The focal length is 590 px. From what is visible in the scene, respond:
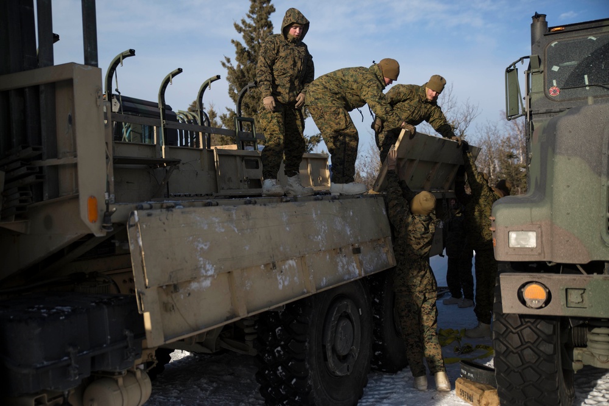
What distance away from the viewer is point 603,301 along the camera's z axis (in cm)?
334

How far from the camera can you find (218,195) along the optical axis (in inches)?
223

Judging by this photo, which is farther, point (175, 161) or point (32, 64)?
point (175, 161)

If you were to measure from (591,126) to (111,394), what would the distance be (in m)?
3.12

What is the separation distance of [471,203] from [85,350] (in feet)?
16.8

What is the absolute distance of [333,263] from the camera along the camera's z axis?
419 cm

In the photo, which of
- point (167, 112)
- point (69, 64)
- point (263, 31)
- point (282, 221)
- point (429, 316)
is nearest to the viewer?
point (69, 64)

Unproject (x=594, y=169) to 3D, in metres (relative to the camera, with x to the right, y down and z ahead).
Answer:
(1.72, -0.20, 3.49)

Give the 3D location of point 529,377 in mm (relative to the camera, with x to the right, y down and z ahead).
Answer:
(1430, 1111, 3740)

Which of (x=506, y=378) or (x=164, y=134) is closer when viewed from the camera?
(x=506, y=378)

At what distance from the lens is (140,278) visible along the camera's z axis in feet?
8.65

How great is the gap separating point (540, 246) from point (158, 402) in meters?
3.11

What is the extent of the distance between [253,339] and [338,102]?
2.58m

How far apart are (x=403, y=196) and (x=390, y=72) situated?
126 centimetres

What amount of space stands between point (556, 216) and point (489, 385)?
160cm

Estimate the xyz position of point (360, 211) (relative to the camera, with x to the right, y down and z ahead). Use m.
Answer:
(0.45, 0.07, 4.72)

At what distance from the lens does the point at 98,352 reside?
8.56ft

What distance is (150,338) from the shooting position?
264 centimetres

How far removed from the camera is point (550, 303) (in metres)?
3.45

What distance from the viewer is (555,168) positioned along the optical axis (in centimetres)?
361

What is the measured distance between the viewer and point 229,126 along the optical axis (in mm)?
20422

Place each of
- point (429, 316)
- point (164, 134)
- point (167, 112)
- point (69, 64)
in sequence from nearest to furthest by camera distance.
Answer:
1. point (69, 64)
2. point (429, 316)
3. point (164, 134)
4. point (167, 112)
